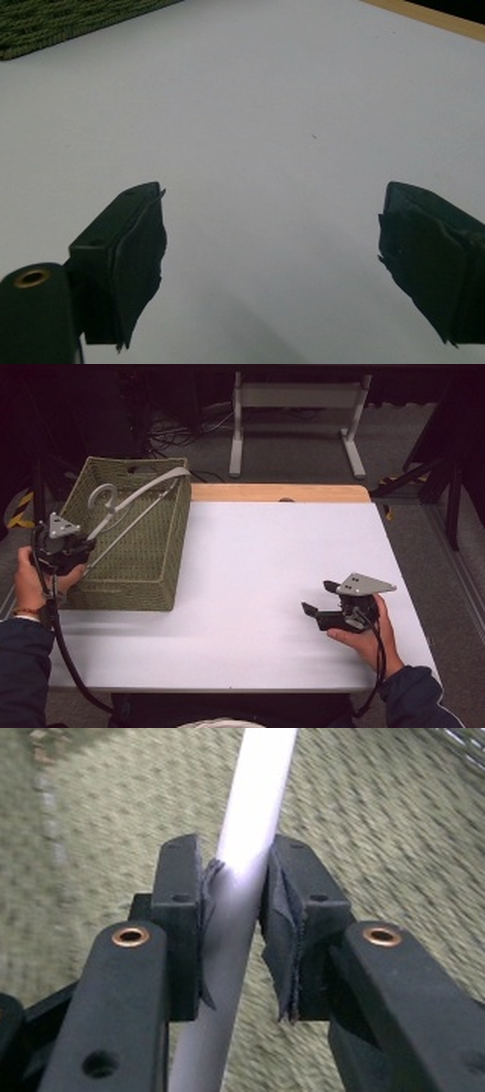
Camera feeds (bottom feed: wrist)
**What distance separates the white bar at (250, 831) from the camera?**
0.105 metres

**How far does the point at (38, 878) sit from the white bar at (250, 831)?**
0.176 metres

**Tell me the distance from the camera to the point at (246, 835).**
0.105 metres

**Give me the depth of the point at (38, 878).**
0.234 metres

